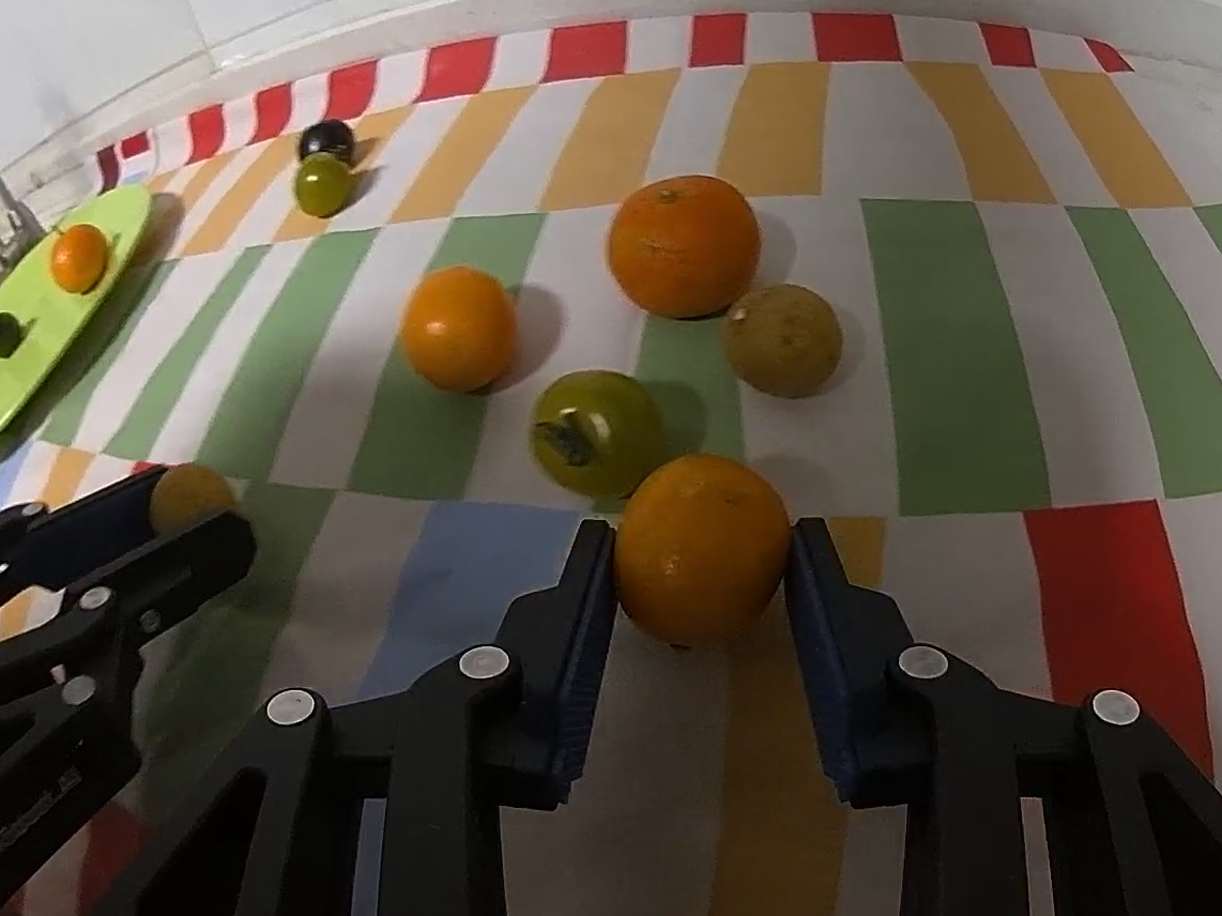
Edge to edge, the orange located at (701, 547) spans twenty-nine millimetres.
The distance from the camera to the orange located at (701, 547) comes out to one hundred three millimetres.
